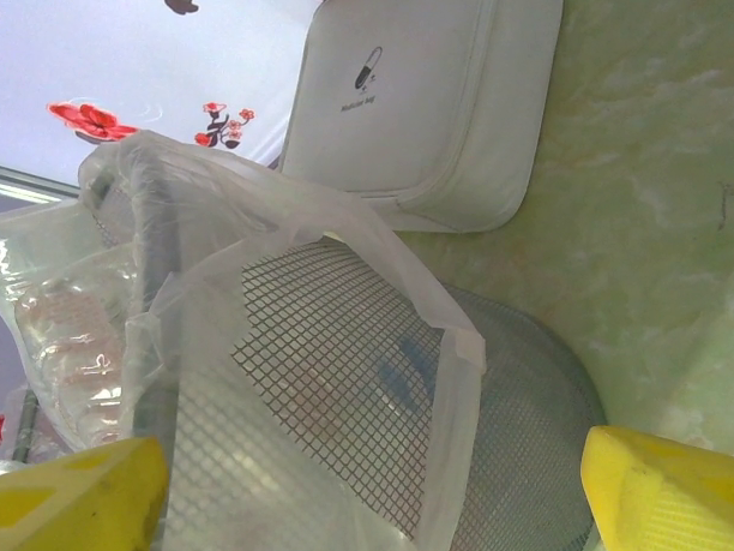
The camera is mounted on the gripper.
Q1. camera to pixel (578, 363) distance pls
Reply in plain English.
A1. The distance from the camera to pixel (578, 363) is 12.1 inches.

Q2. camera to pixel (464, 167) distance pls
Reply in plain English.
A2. The distance from the camera to pixel (464, 167) is 12.7 inches.

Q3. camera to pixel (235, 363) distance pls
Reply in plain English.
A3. The distance from the camera to pixel (235, 363) is 4.9 inches.

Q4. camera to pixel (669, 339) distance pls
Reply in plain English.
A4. The distance from the camera to pixel (669, 339) is 10.8 inches.

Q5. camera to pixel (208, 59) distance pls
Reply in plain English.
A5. The distance from the camera to pixel (208, 59) is 22.0 inches.

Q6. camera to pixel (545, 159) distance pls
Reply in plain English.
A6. The distance from the camera to pixel (545, 159) is 14.2 inches.

